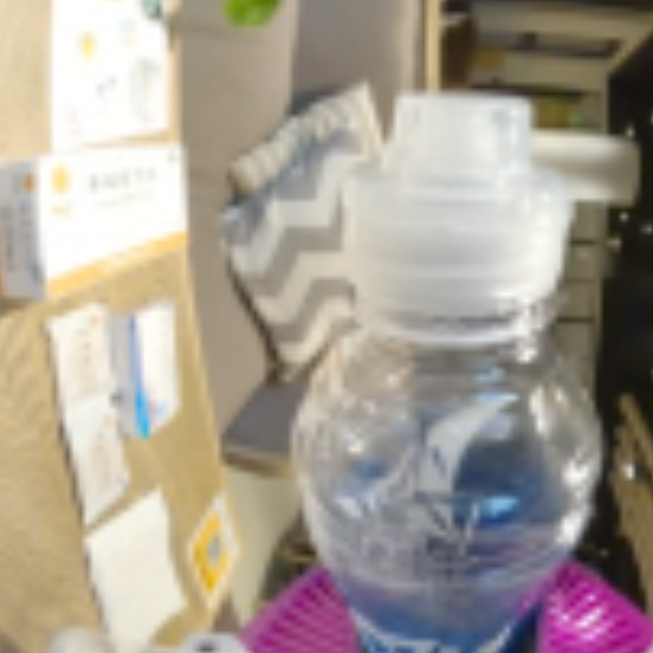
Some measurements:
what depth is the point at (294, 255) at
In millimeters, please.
Approx. 1145 millimeters.
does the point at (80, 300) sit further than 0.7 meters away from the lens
No.
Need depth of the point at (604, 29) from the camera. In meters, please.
Approx. 3.95 meters.
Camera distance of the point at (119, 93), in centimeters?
Approx. 38 centimeters.
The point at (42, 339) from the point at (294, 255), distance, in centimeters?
Approx. 83 centimeters.
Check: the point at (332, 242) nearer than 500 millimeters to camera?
No.
